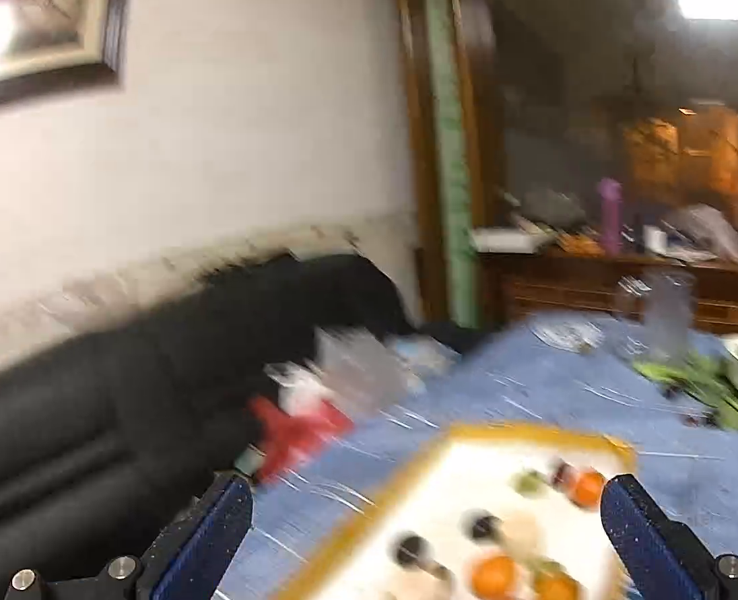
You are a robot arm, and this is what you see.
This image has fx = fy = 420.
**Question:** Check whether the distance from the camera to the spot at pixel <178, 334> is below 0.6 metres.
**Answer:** Nope

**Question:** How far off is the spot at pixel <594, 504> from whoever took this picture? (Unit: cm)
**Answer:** 27.3 centimetres

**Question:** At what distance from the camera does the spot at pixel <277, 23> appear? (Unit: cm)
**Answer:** 135.1 centimetres

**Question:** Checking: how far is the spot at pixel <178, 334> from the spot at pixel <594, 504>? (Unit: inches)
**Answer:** 38.8 inches

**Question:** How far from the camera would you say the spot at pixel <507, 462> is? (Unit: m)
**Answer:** 0.367 metres

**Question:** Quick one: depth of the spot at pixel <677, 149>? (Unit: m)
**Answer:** 1.009 metres

